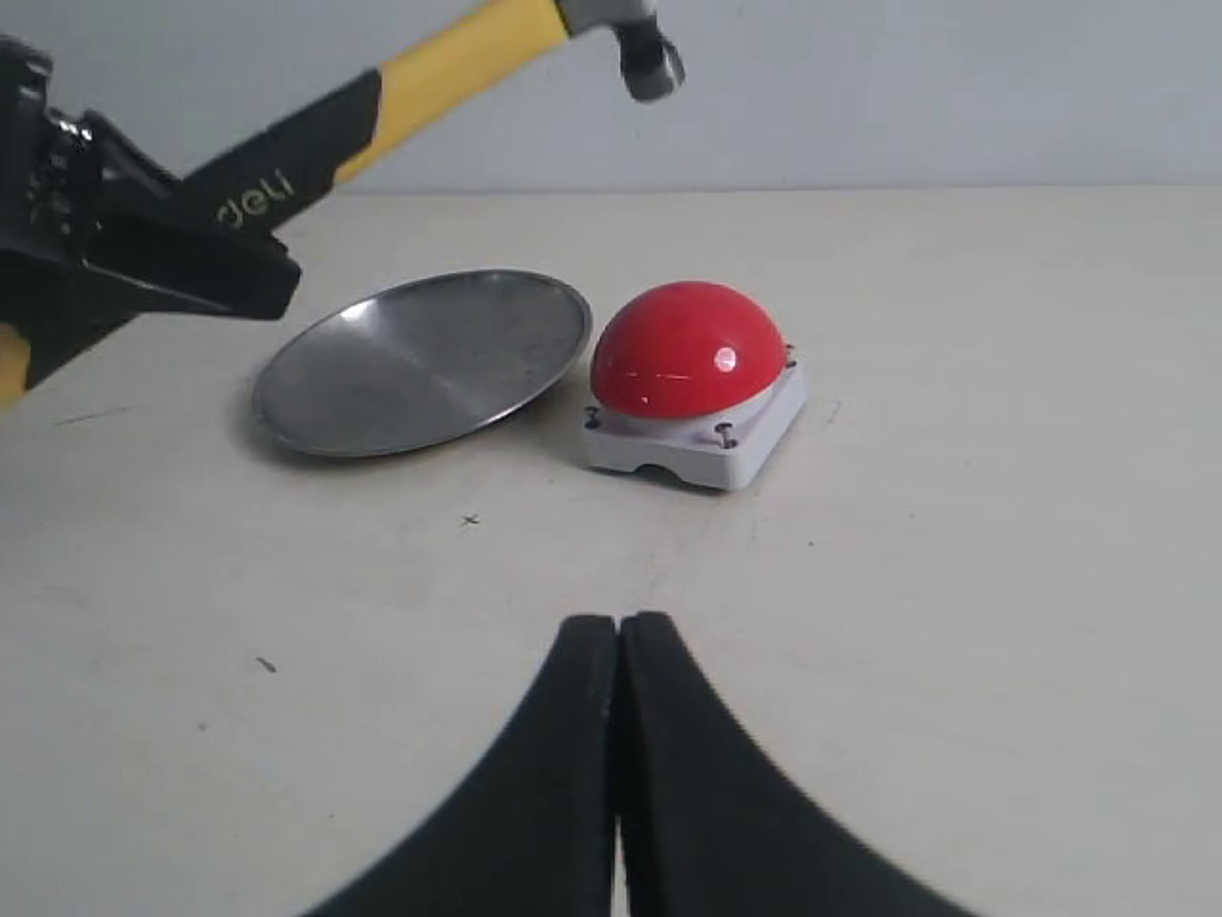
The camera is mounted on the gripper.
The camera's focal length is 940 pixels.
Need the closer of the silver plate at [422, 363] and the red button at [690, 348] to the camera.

The red button

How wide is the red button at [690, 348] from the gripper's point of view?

8.8 cm

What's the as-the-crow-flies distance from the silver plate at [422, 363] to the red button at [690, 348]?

22.6 cm

